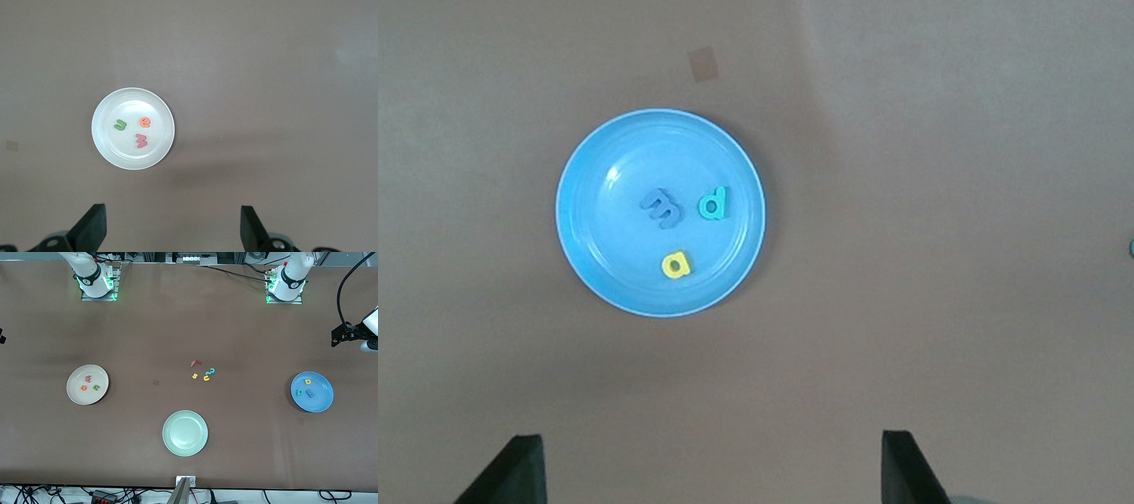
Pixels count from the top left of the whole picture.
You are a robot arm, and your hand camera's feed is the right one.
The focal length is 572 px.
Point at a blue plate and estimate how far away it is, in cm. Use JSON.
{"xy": [603, 270], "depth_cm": 56.0}
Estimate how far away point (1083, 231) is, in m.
0.555
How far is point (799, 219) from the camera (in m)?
0.560
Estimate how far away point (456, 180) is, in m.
0.562
